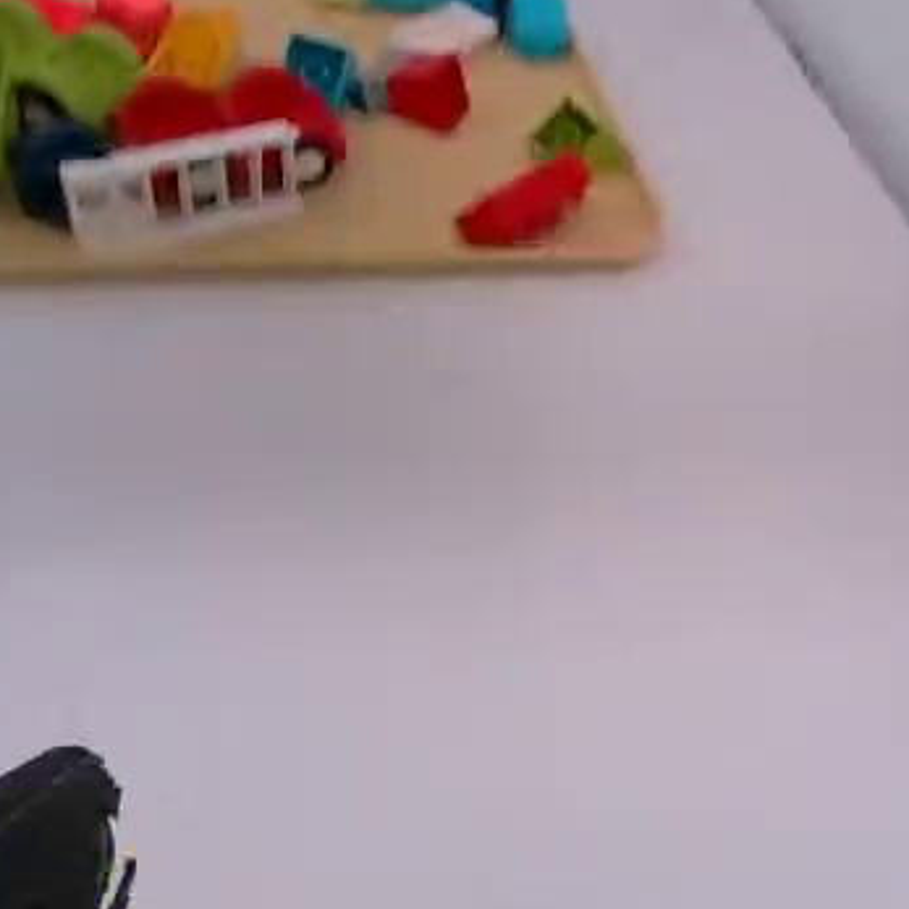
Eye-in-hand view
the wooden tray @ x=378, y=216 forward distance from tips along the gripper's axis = 0.41 metres
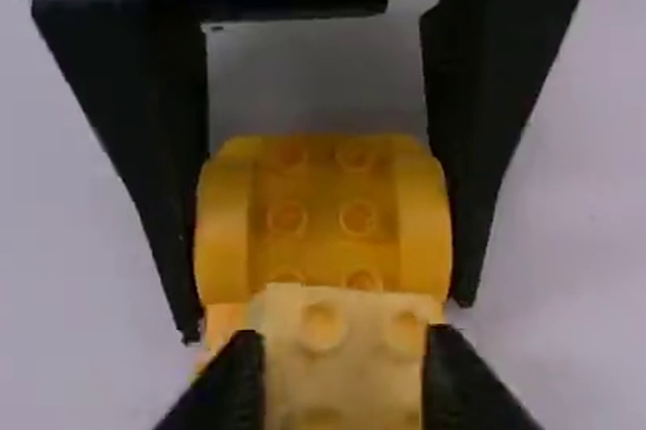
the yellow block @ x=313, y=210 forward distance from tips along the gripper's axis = 0.05 metres
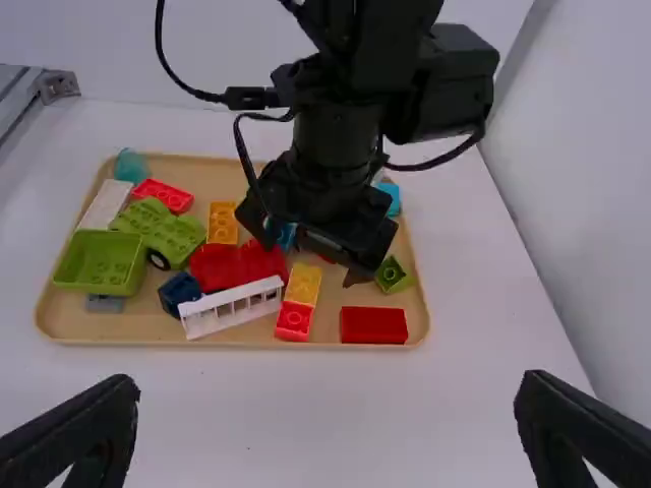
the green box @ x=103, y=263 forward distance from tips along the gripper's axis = 0.27 metres
